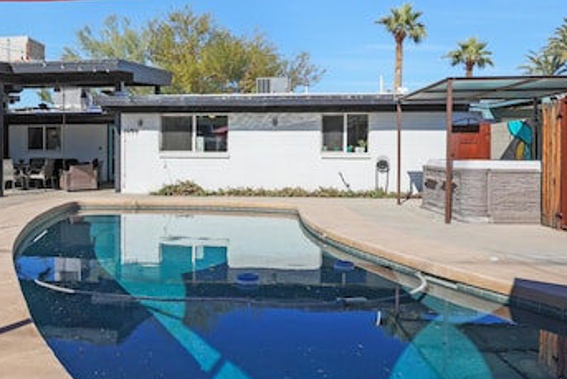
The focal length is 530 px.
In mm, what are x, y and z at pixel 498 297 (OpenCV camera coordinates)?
(2133, 1073, 5692)

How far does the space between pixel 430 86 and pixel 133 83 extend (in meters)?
8.37

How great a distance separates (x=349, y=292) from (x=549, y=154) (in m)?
5.72

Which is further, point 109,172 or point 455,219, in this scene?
point 109,172

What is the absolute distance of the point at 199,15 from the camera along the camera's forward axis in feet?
108

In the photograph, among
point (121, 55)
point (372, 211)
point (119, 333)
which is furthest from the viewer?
point (121, 55)

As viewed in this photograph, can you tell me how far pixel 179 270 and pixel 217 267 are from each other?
0.56 m

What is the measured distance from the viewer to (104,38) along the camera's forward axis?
33.5m

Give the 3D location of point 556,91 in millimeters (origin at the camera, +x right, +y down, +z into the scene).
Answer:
(6035, -2224, 12588)

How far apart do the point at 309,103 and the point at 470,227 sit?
21.9 feet

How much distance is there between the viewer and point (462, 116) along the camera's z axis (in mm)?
18903

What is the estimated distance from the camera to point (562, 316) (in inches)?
202

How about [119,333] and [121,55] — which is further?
[121,55]

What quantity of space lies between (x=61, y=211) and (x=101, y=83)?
4969 mm

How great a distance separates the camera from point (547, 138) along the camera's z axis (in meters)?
10.1

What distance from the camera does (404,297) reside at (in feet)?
20.0

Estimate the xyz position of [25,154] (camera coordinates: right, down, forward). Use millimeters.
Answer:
(-10136, -1364, 19483)

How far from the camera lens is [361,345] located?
187 inches

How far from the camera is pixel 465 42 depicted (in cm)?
3884

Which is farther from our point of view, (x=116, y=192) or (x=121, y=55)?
(x=121, y=55)

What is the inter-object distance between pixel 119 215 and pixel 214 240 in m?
3.83

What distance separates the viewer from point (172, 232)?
403 inches

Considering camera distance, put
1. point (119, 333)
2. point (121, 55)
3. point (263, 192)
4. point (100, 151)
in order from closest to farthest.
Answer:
point (119, 333) < point (263, 192) < point (100, 151) < point (121, 55)
